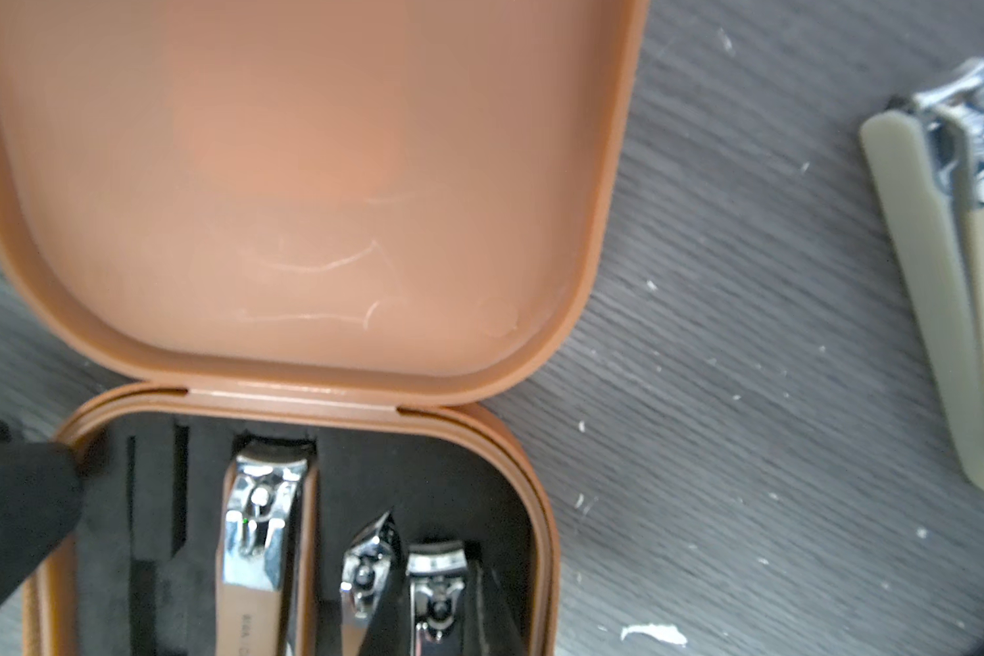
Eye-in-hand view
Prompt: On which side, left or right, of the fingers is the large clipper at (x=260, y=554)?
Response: Left.

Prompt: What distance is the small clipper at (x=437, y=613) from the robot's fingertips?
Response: Roughly 1.0 cm.

